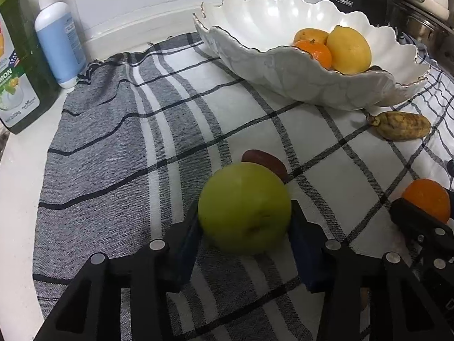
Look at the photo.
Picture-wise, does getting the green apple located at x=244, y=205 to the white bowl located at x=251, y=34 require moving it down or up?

up

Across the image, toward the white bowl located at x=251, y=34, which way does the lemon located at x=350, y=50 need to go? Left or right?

left

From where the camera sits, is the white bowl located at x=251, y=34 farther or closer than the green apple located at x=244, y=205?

farther

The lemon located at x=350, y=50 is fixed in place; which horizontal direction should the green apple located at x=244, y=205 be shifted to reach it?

right

